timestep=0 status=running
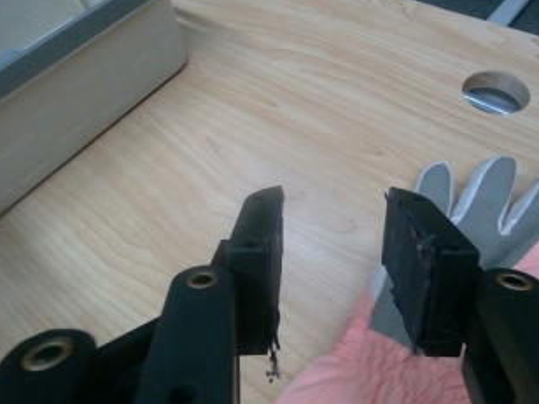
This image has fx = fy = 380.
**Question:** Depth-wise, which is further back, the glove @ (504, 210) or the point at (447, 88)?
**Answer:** the point at (447, 88)

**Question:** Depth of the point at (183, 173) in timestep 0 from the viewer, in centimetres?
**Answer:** 29.1 centimeters

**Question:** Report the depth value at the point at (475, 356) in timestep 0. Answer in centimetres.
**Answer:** 6.7 centimeters

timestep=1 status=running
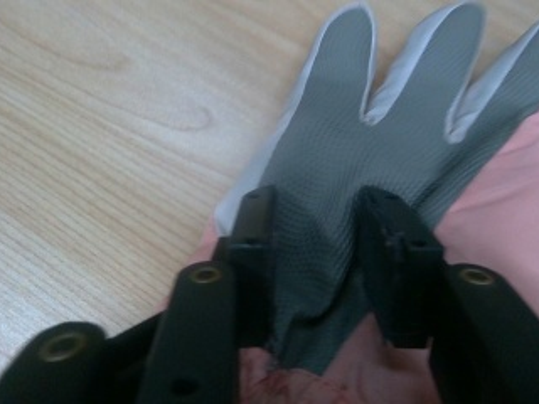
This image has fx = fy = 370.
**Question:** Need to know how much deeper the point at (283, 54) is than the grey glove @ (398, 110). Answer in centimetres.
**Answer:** 3.5 centimeters

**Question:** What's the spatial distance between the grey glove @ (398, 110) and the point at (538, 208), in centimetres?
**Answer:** 4.8 centimeters

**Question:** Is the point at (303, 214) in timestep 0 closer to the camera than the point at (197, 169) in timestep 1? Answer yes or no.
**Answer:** no

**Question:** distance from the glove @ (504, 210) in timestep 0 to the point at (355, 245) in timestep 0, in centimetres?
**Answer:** 8.7 centimeters

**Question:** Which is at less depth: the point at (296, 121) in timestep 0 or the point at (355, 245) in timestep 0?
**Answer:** the point at (355, 245) in timestep 0

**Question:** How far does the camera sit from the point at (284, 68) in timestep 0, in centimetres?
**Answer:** 34.0 centimeters

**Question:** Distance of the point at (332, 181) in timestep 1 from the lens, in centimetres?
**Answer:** 10.7 centimeters

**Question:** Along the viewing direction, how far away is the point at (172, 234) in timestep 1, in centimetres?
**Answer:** 12.6 centimeters

